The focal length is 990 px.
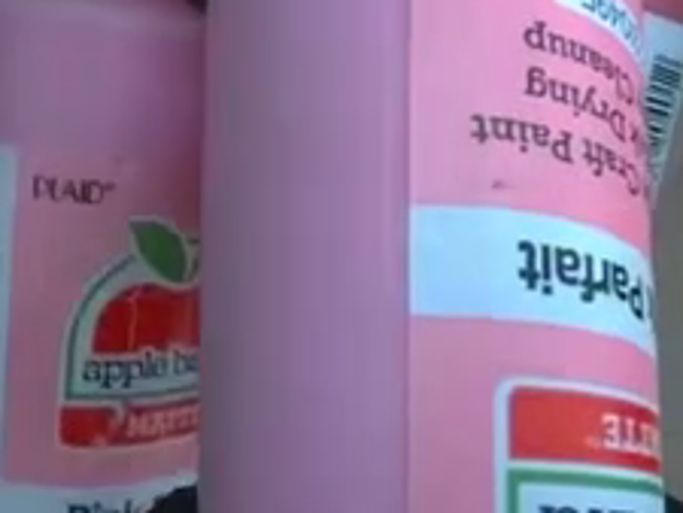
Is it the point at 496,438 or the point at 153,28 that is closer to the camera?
the point at 496,438

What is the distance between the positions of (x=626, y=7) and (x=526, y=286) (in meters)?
0.036

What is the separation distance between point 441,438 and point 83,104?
0.073m

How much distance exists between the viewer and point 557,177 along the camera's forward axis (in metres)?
0.087

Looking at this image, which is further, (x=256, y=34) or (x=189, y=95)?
(x=189, y=95)

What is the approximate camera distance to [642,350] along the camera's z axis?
89mm

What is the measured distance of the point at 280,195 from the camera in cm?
8.7

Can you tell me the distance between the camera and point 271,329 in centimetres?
8.4

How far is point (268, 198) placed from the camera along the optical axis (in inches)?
3.45

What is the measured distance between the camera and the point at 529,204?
0.085 m

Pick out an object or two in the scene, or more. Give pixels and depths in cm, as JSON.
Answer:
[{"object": "pink paint bottle", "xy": [420, 344], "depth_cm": 7.9}]

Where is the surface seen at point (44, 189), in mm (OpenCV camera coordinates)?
(-39, -8, 127)

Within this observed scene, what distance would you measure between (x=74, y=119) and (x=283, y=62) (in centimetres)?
4.6

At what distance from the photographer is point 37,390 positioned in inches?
4.93

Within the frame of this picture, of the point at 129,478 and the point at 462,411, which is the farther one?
the point at 129,478

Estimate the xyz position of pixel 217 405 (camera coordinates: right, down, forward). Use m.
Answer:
(-0.011, 0.013, 0.087)

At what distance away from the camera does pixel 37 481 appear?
123 millimetres

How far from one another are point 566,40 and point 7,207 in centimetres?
7.4
